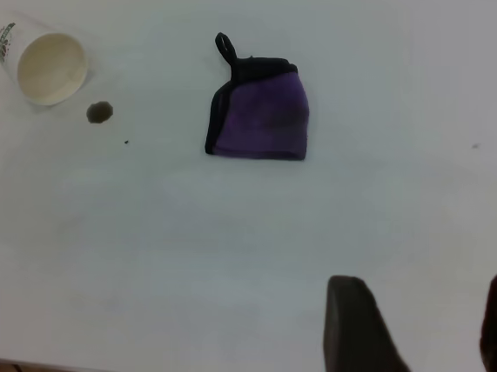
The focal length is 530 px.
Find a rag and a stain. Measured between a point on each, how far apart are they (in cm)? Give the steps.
Rag: pixel (262, 116), depth ~ 56.9 cm
Stain: pixel (99, 112), depth ~ 61.6 cm
Gap in the image plane ~ 18.5 cm
Depth gap = 61.6 - 56.9 = 4.7 cm
Straight-line distance = sqrt(gap in the image plane**2 + depth gap**2) = sqrt(18.5**2 + 4.7**2) = 19.1 cm
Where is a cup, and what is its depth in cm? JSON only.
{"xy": [44, 63], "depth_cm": 63.7}
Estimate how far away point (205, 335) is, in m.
0.470
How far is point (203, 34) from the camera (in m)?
0.666
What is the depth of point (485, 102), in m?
0.571
